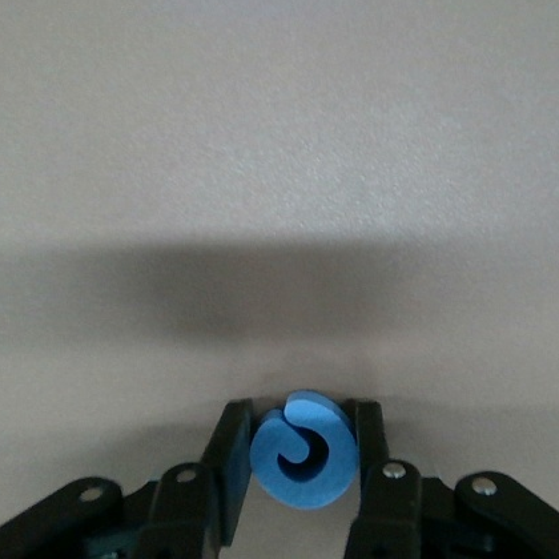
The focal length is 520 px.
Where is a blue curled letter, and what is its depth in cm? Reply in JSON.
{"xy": [302, 446], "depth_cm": 14.4}
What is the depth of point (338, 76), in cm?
15.3
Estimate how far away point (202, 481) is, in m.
0.114
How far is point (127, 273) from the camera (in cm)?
15.2
